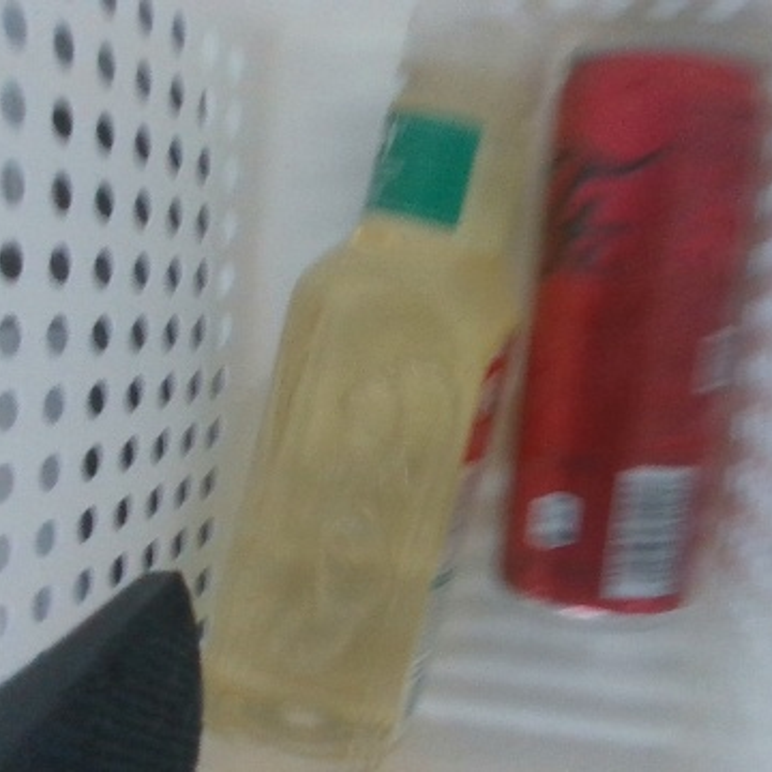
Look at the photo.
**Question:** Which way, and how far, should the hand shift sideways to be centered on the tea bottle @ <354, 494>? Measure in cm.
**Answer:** left by 3.2 cm

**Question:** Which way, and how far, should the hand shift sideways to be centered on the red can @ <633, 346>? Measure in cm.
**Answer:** right by 3.7 cm

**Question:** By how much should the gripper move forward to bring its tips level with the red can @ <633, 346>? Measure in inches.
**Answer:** 5.2 in

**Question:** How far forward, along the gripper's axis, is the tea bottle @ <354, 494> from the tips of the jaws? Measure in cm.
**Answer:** 10.9 cm

